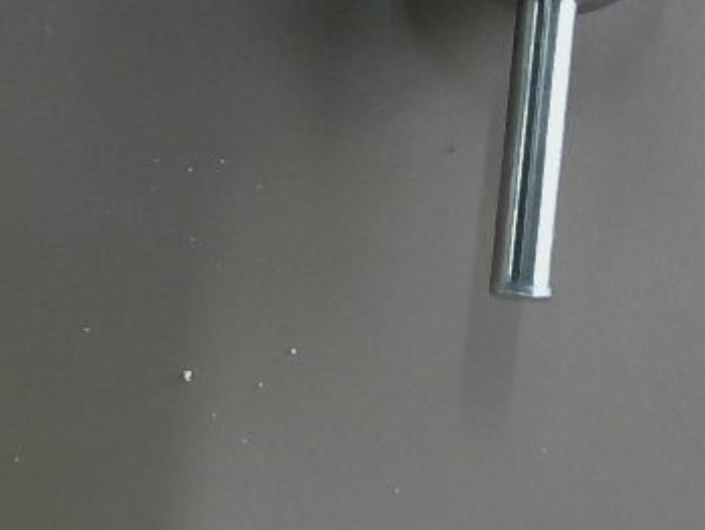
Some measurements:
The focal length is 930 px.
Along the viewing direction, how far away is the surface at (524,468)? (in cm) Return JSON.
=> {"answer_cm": 32.9}
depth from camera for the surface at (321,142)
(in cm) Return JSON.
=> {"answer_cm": 32.7}
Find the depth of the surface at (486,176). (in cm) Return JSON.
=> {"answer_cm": 32.8}
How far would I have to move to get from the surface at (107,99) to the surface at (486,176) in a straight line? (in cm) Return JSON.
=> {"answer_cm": 13.3}
